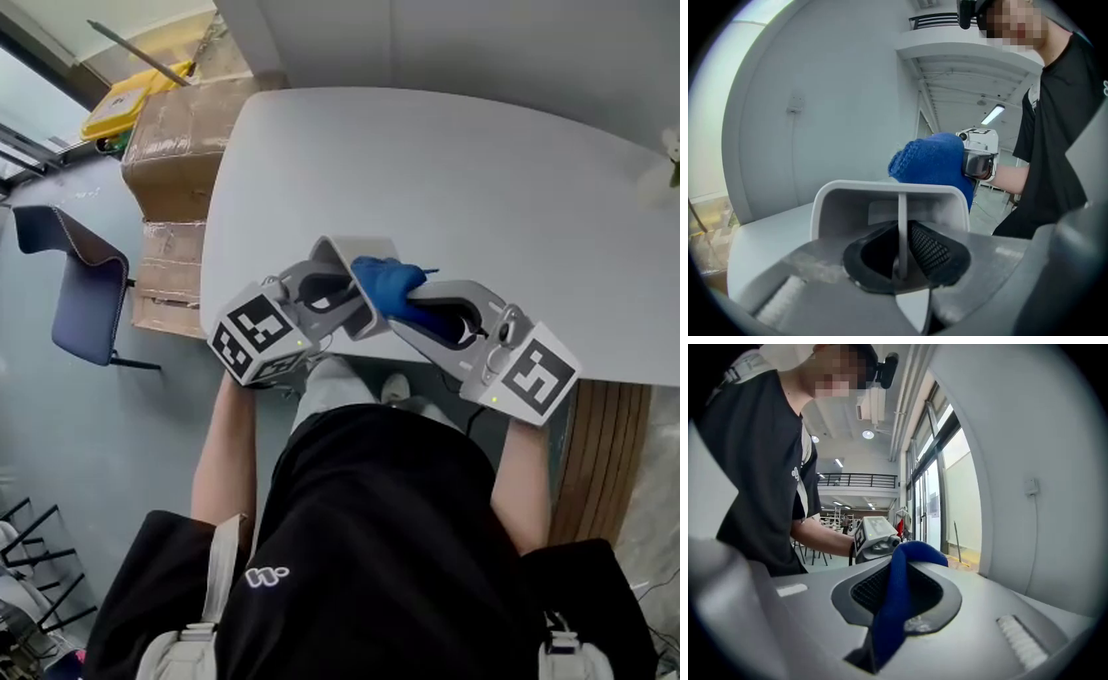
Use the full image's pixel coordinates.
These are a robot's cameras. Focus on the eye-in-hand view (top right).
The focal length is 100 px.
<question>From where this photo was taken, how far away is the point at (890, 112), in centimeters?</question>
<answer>106.0 centimeters</answer>
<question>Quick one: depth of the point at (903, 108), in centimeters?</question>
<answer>130.0 centimeters</answer>
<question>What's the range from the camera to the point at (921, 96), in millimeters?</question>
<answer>1752 millimeters</answer>
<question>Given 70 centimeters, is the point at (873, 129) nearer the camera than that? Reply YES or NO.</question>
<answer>NO</answer>
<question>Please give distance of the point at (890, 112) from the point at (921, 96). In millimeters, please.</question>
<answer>1234 millimeters</answer>
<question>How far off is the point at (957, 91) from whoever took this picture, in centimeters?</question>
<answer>156.9 centimeters</answer>
